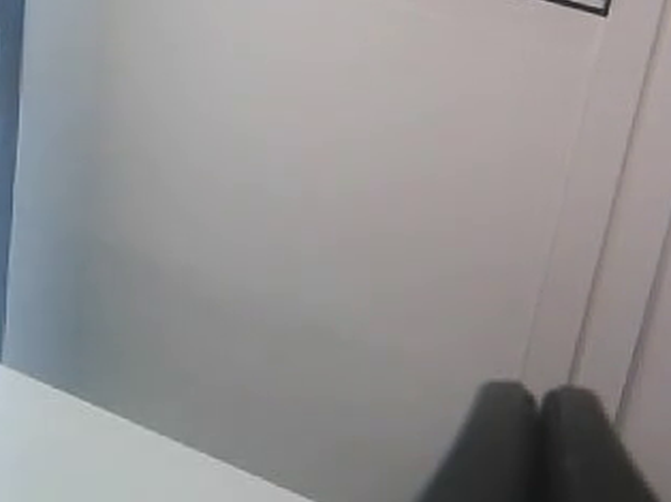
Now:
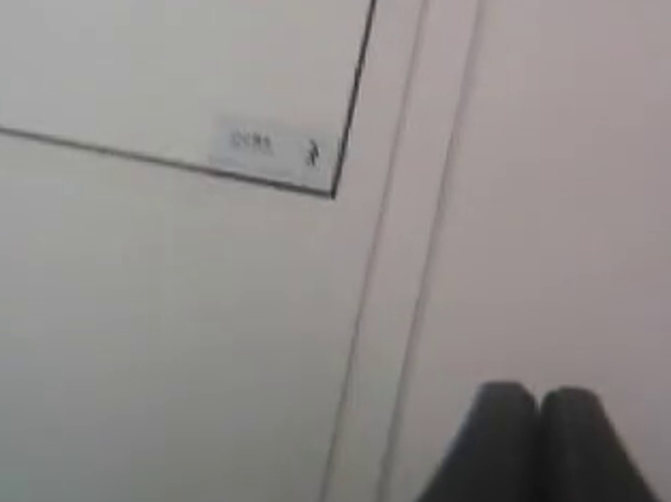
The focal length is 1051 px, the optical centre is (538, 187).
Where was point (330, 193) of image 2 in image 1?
[602, 10]
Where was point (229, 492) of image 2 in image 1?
[487, 312]
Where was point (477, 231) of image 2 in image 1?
out of view
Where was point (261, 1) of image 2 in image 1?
out of view
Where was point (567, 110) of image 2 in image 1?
out of view
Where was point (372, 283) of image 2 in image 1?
[644, 115]
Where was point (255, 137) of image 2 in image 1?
out of view
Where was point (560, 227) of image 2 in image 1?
out of view
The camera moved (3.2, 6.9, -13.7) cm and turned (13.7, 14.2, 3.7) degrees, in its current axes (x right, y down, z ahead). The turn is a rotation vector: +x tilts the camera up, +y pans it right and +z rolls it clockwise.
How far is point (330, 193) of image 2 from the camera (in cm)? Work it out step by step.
Match in image 1: (602, 10)
Lens distortion: small
With the camera's turn undone = (602, 10) rotated by (-13.7, -14.2, -3.7) degrees = (335, 268)
Disparity in y = 268 - 193 = 75 px
Pixels from centre = 268 - 187 = 81 px
Depth = (focal length · move down - pixels from centre · move ahead) / disparity = (1051 · 6.9 - 81 · (-13.7)) / 75 = (7251.9 - (-1109.7)) / 75 = 8361.6 / 75 = 111.5 cm
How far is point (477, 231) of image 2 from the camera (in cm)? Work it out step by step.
Match in image 1: out of view, so can't triangulate
Estimated depth ≈ 108.9 cm
